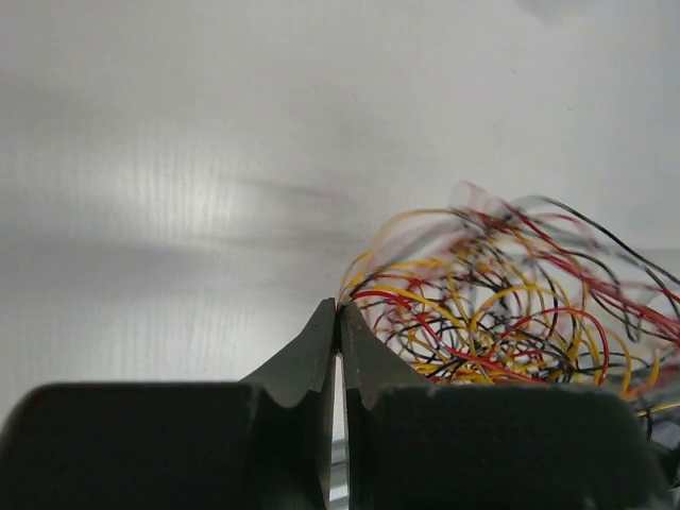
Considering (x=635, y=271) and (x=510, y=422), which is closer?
(x=510, y=422)

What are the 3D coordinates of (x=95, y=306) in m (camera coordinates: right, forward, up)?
(-0.106, 0.192, -0.019)

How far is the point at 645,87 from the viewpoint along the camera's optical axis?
37.4 centimetres

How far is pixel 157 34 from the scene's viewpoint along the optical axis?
185 mm

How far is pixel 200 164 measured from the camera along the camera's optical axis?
0.668 feet

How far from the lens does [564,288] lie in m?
0.375

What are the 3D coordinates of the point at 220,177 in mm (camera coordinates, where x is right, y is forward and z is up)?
(-53, 210, 44)

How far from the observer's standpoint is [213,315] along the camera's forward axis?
0.721 feet

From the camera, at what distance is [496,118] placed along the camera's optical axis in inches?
11.85

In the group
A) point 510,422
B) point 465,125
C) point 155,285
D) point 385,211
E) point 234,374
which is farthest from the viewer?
point 465,125

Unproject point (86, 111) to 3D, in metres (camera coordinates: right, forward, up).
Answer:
(-0.101, 0.177, 0.066)

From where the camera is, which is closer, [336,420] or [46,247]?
[46,247]

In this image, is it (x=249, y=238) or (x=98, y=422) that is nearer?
(x=98, y=422)

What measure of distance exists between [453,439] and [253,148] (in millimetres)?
205

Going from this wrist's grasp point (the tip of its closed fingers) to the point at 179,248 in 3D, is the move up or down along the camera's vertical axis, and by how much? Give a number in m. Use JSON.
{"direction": "up", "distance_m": 0.026}

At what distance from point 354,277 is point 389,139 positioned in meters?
0.089

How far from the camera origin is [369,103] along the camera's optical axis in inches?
9.65

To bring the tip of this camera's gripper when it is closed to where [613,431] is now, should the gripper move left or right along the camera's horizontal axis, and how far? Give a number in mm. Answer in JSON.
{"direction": "right", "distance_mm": 23}

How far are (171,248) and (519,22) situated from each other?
0.290 m

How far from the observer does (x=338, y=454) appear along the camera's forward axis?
0.931ft

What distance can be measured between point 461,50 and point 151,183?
0.219m

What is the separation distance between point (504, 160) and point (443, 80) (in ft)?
0.278

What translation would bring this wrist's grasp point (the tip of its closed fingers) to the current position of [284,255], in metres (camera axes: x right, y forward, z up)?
(-0.022, 0.085, 0.023)

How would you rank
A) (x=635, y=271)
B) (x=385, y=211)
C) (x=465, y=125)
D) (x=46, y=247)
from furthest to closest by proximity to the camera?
(x=635, y=271) → (x=465, y=125) → (x=385, y=211) → (x=46, y=247)

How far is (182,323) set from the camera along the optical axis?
0.698ft

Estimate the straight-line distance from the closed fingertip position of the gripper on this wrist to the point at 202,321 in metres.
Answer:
0.093

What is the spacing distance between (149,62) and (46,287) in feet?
0.358
